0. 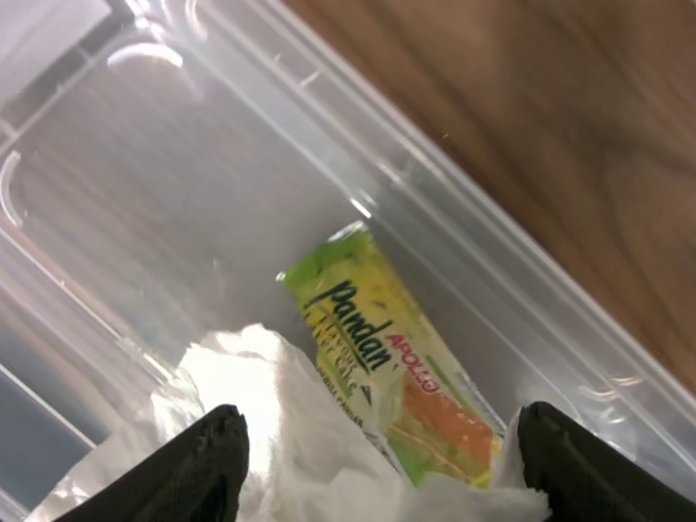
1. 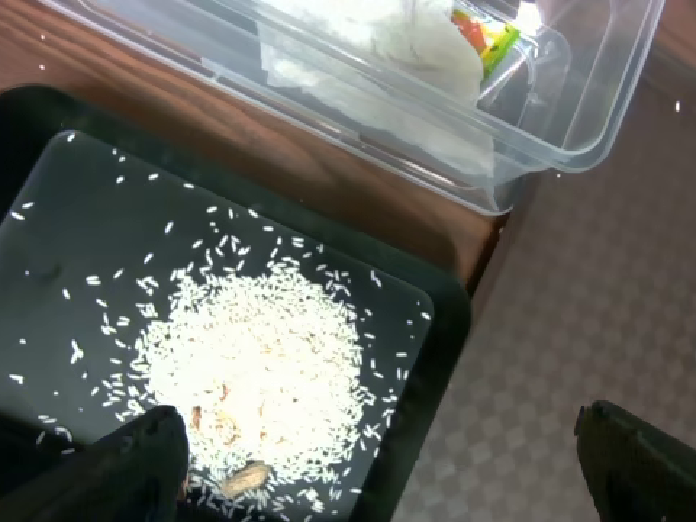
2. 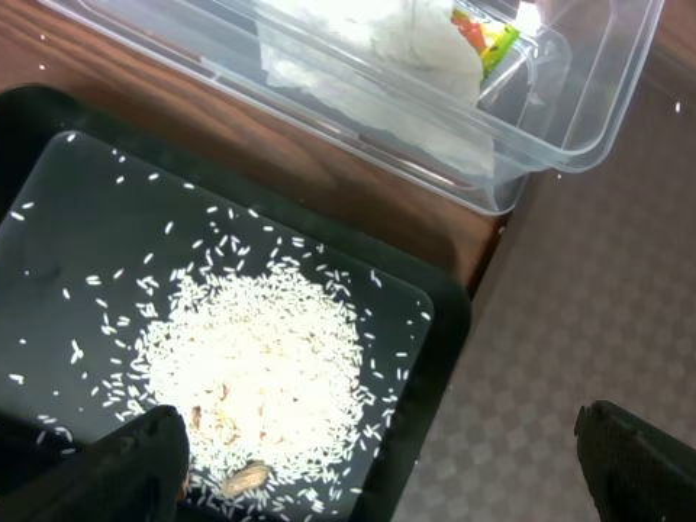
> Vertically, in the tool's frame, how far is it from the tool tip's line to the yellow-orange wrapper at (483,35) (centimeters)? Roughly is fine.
7 centimetres up
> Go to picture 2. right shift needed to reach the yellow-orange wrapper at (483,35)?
yes
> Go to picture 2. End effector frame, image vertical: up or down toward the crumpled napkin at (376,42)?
up
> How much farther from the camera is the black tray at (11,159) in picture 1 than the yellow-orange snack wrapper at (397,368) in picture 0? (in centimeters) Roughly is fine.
7 centimetres
